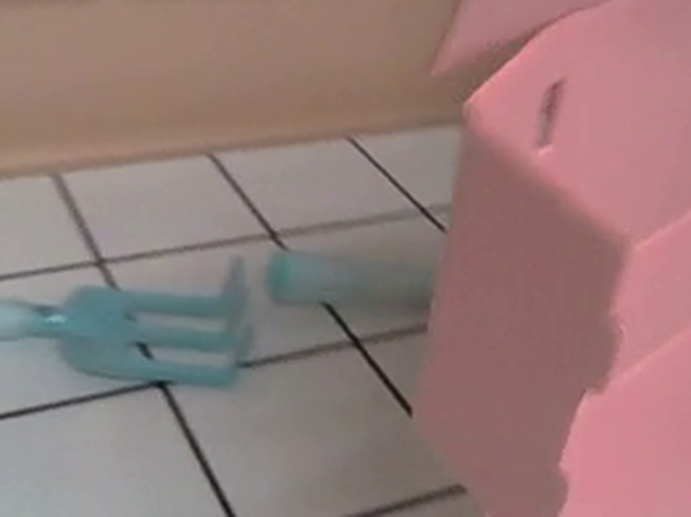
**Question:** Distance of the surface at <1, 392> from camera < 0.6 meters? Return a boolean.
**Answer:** true

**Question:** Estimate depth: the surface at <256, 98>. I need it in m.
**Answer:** 0.691 meters

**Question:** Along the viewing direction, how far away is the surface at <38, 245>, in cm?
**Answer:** 54.5 centimeters

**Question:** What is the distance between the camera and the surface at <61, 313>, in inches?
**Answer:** 18.9 inches

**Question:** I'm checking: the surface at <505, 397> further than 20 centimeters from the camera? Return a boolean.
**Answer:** true

